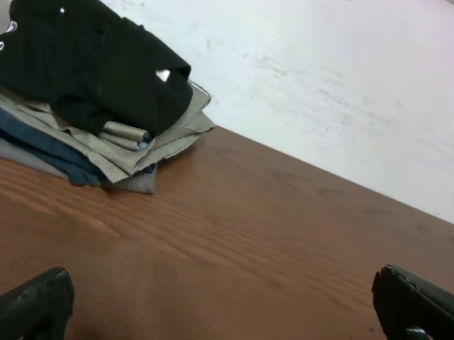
Q: does the gripper need to shift right to line up with the black garment at 75,57
A: No.
Q: Looking through the gripper camera, what's the vertical distance between the gripper's aim line and the black garment at 75,57?
A: Up 1.3 in.
Q: What is the depth gap between the gripper fingertips and the black garment at 75,57, along the approach direction only?
A: 10.8 in.
